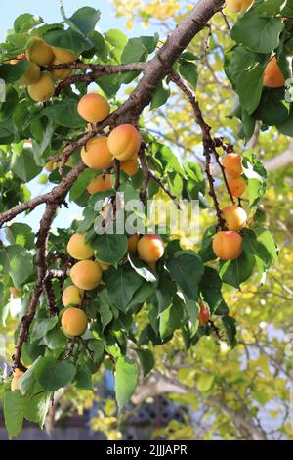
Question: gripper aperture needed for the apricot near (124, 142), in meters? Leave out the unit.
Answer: 0.05

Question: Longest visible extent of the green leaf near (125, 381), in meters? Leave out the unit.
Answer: 0.07

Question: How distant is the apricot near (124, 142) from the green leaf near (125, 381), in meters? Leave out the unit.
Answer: 0.35

